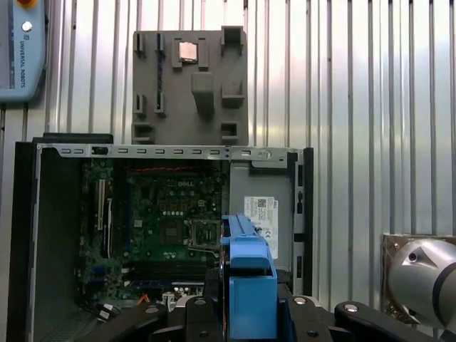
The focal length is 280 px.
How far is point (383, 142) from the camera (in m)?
0.527
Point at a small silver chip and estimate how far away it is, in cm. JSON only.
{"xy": [187, 49], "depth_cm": 50.6}
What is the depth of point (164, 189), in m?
0.491
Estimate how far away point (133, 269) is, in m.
0.477
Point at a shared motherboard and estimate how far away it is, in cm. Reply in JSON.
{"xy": [151, 216], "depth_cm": 48.9}
